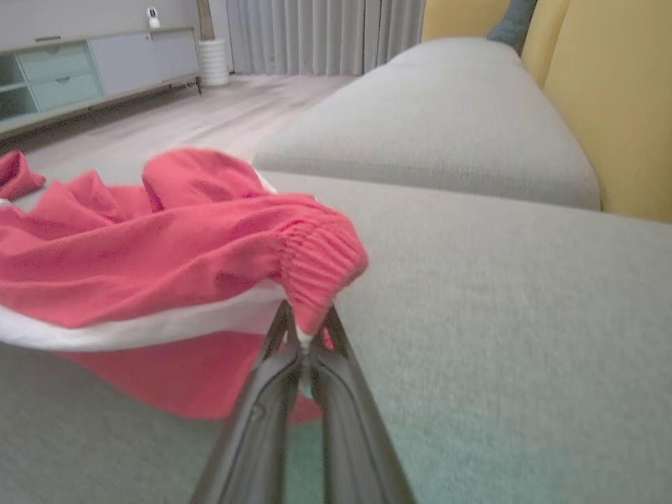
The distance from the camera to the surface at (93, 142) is 185.5 cm.
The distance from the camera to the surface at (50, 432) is 14.0 cm.
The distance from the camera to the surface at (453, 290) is 21.4 cm.
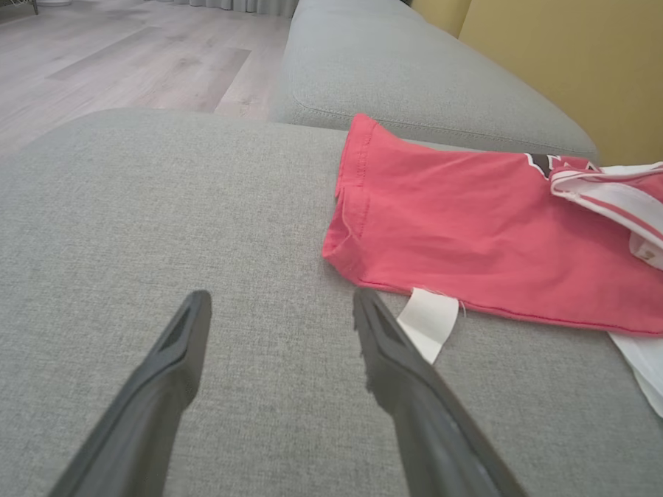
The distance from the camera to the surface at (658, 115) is 61.8 cm.
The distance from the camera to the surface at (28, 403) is 12.7 cm.
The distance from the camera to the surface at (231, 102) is 141.9 cm.
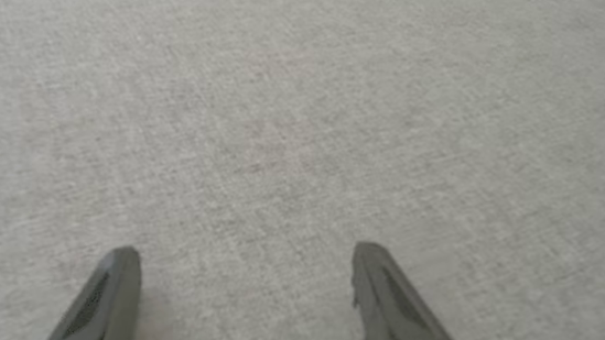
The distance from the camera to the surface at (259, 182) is 13.1 cm.
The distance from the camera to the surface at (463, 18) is 21.9 cm.
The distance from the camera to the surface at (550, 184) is 15.2 cm.
